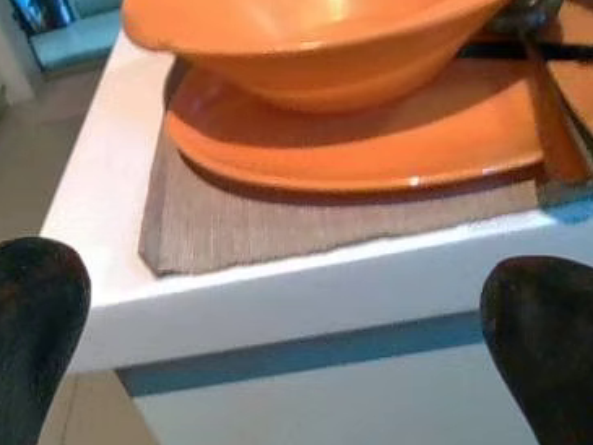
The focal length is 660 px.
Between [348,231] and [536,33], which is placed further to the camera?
[536,33]

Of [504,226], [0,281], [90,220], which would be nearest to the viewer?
[0,281]

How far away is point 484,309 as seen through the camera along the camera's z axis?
0.346 ft

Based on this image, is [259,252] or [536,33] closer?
[259,252]

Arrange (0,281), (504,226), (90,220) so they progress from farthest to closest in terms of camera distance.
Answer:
(90,220), (504,226), (0,281)

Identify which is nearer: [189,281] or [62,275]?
[62,275]

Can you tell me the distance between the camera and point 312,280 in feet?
0.729

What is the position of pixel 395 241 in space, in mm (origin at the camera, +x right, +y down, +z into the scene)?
(32, 6, 222)

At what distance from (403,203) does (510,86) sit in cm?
7.4

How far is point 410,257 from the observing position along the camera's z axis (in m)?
0.219

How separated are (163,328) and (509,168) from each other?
0.418ft

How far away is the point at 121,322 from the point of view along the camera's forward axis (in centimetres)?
22.7

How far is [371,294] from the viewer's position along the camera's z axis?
0.749 ft

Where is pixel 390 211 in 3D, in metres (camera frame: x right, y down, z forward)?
(0.032, -0.004, 0.230)

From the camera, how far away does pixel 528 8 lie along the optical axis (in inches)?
11.60

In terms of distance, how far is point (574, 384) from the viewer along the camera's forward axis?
0.082m

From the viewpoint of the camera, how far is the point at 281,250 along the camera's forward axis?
0.226 metres

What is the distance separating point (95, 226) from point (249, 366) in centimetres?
8.6

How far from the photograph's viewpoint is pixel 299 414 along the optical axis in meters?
0.300

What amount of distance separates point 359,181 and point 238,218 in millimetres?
47

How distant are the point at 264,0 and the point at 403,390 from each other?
19.5 cm

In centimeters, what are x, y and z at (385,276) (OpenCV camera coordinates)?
(2.9, 1.8, 22.4)

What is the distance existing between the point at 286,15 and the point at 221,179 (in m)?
0.112
